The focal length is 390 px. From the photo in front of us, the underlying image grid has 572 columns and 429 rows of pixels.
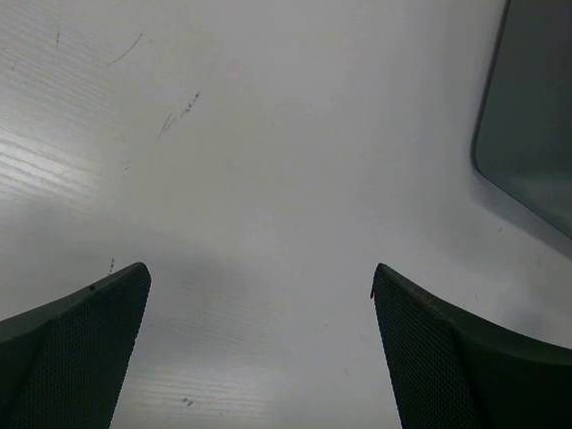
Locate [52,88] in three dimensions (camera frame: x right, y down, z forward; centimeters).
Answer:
(-14.4, -7.8, 23.8)

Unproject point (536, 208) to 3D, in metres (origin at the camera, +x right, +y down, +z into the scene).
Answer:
(0.333, -0.009, 0.527)

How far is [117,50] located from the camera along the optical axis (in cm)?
25.8

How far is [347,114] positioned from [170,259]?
20.8cm

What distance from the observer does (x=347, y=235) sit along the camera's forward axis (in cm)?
37.1

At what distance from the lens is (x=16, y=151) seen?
228 millimetres

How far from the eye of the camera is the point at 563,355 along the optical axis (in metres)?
0.068

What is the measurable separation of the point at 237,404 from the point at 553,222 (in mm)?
514

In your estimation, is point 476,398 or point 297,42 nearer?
point 476,398

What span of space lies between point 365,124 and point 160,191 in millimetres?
208

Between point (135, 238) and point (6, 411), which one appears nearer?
point (6, 411)

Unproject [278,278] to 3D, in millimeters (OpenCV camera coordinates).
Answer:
(-7, 54, 330)

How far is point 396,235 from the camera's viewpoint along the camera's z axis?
408 millimetres

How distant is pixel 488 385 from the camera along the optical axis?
68mm

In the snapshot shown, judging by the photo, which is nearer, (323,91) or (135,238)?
(135,238)

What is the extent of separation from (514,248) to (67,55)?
55.3cm

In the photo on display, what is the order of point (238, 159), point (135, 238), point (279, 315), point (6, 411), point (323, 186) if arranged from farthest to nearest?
point (323, 186)
point (279, 315)
point (238, 159)
point (135, 238)
point (6, 411)

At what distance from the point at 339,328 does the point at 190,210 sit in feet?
0.604

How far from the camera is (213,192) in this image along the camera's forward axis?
0.297 meters

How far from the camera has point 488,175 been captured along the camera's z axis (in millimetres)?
468

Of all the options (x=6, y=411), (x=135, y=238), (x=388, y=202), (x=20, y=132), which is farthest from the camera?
(x=388, y=202)

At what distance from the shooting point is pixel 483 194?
0.490m

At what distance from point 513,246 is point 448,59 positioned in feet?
0.870
